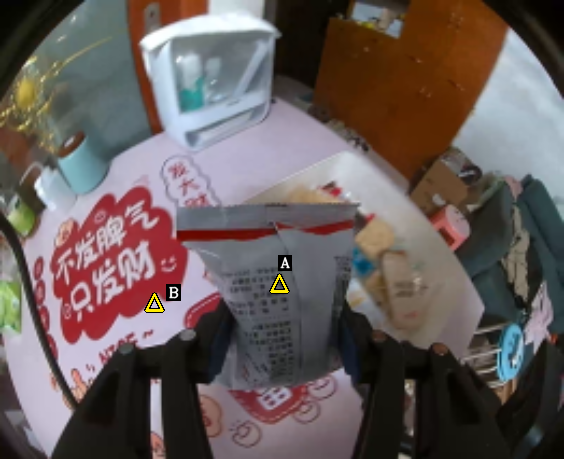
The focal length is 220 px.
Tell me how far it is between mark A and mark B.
That's roughly 289 mm.

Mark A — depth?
It's about 89 mm away.

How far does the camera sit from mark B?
About 287 mm.

